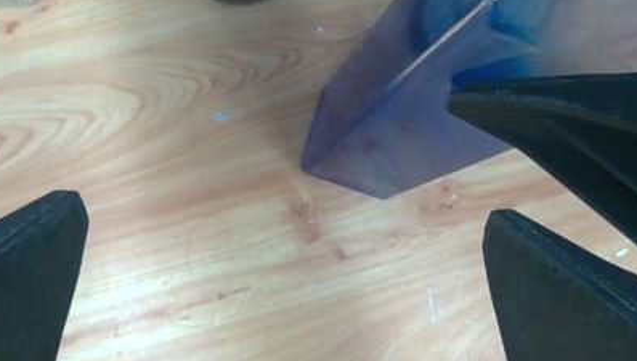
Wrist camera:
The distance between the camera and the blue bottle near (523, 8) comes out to 0.179 m.
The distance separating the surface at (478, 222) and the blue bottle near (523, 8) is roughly 0.282 m.
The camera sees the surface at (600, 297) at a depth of 0.097 m.
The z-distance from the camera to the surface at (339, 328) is 0.431 m.
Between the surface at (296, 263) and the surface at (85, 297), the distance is 0.126 m.
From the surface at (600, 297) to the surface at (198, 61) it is 0.353 m.
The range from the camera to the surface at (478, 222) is 0.447 m.
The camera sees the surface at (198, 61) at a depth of 0.419 m.
